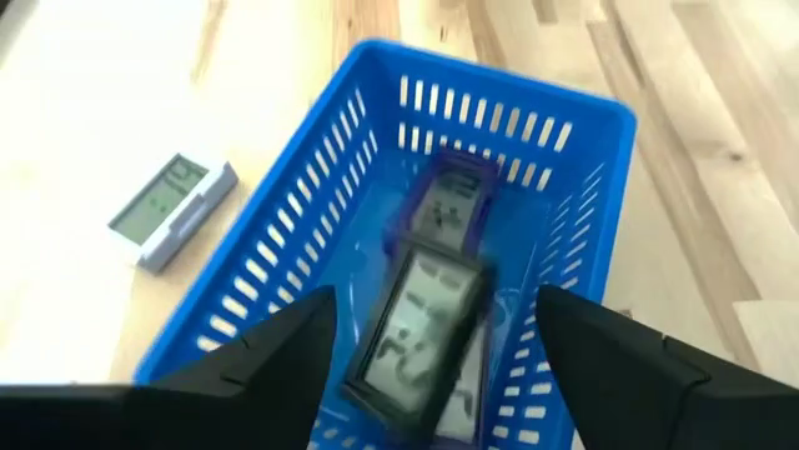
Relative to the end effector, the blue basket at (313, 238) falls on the left.
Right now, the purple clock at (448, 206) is 3 inches from the gripper tips.
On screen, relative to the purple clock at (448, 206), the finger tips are lower.
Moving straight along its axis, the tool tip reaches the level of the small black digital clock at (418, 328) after 1 inch.
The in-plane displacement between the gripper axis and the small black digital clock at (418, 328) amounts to 0 inches to the left and 1 inch down.
